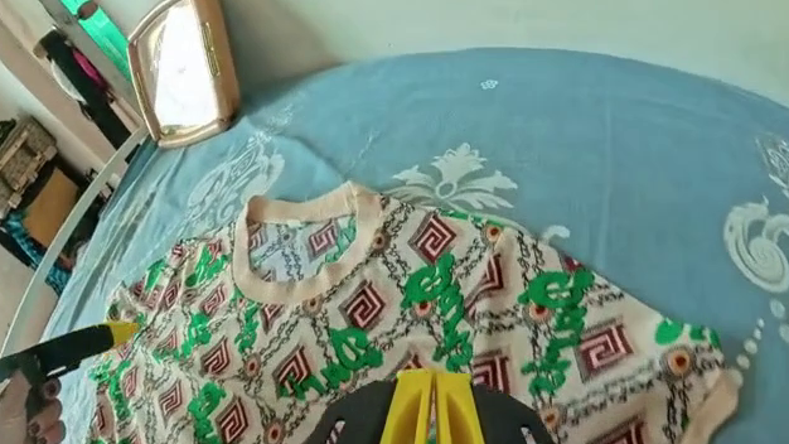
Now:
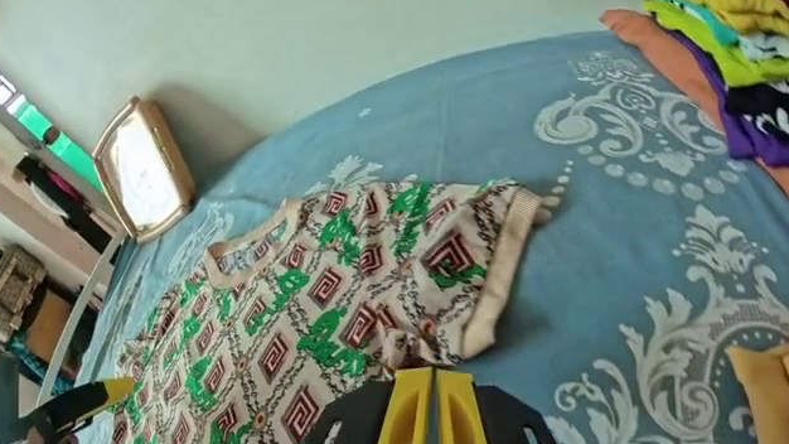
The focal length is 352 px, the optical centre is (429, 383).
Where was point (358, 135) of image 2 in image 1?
[479, 116]
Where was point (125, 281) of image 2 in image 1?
[136, 190]
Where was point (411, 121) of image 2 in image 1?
[560, 131]
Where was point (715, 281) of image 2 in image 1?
out of view
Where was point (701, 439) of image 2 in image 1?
out of view
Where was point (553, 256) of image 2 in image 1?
out of view
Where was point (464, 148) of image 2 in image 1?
[637, 220]
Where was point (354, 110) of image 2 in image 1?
[474, 74]
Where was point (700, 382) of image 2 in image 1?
out of view
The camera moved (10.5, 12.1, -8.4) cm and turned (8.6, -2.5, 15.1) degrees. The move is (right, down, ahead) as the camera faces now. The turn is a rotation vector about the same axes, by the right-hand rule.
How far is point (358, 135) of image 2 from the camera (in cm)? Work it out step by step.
In image 1: (479, 116)
Lens distortion: too large to triangulate
Depth by eye ~ 44.9 cm
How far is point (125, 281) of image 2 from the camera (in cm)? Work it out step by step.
In image 1: (136, 190)
Lens distortion: too large to triangulate
Depth by eye ~ 76.0 cm
